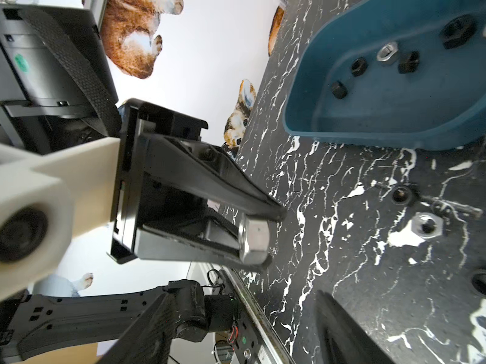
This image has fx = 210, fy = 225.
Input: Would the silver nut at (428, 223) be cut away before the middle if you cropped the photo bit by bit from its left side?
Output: No.
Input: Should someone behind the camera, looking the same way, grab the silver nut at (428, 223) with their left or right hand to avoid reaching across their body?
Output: Right.
